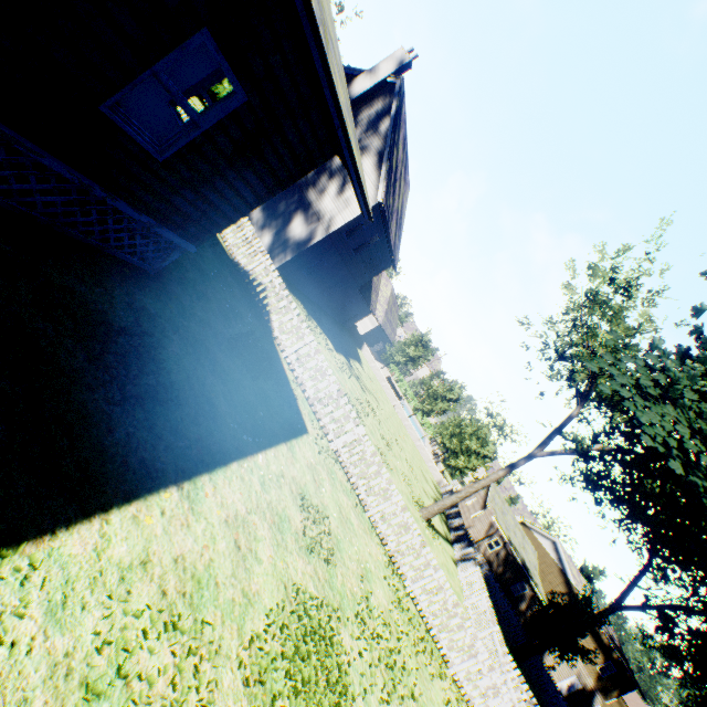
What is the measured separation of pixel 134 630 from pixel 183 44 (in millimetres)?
6314

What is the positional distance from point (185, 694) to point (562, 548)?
54595mm

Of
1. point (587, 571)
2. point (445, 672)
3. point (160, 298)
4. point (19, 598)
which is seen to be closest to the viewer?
point (19, 598)

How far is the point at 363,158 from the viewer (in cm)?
1959

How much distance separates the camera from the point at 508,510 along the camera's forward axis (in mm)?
46844

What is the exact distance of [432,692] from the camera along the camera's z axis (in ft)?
28.8

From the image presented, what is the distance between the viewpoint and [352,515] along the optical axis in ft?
34.0

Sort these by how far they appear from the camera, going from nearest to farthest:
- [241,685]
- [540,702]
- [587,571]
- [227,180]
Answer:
[241,685] → [227,180] → [540,702] → [587,571]

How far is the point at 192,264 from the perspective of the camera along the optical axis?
9.62m

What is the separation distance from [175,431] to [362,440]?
713 cm

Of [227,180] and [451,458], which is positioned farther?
[451,458]

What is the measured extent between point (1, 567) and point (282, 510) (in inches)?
184

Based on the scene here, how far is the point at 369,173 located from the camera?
19.4 meters

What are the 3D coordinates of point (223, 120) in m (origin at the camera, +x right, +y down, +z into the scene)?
(-1.91, -3.41, 5.19)

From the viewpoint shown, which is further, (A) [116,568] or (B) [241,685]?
(B) [241,685]

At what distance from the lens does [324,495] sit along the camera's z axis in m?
9.26

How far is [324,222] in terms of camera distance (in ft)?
64.5

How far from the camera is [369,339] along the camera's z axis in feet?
170

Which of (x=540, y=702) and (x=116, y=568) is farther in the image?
(x=540, y=702)

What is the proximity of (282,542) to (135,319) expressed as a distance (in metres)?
4.72

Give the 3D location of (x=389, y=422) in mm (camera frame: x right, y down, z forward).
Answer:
(2964, 5701, 29188)

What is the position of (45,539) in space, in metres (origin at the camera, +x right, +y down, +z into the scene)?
(-2.76, 1.67, 3.18)

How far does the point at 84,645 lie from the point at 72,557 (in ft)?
2.40
